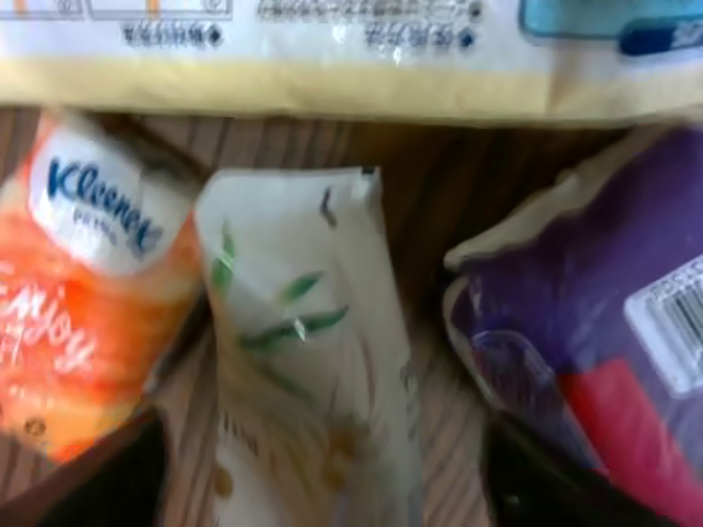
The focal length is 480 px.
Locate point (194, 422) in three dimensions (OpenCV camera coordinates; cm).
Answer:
(-4.7, 4.7, 13.9)

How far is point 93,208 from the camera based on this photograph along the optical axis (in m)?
0.088

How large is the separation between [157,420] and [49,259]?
37 mm

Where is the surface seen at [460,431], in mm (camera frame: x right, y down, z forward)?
(32, 49, 141)

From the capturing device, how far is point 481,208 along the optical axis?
0.416 ft

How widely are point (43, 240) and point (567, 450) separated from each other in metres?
0.102

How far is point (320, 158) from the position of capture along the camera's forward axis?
12.5cm

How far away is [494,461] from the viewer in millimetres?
91

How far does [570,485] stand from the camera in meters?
0.065

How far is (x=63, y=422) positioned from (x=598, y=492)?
0.095 metres

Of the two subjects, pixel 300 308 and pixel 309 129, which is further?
pixel 309 129

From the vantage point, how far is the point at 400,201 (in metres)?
0.126

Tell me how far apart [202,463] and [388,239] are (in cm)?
8.7

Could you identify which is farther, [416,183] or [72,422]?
[416,183]

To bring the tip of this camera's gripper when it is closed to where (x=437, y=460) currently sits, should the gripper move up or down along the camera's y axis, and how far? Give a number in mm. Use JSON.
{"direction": "down", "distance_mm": 24}

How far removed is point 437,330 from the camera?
0.434 feet

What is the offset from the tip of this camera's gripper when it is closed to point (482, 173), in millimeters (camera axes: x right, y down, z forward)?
(40, -58, 31)

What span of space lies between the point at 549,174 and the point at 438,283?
0.130ft

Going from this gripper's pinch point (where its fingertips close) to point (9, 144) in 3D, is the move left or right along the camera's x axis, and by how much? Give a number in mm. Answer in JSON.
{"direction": "left", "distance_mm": 89}

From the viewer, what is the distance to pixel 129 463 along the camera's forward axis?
0.247 ft

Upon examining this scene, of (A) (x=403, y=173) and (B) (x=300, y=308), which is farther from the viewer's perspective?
(A) (x=403, y=173)

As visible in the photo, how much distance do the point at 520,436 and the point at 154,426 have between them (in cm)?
6.5

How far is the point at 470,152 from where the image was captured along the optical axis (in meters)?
0.125

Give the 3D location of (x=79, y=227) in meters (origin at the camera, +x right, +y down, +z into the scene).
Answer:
(-0.052, -0.007, 0.087)

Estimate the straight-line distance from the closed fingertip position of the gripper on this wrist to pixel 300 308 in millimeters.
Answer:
29
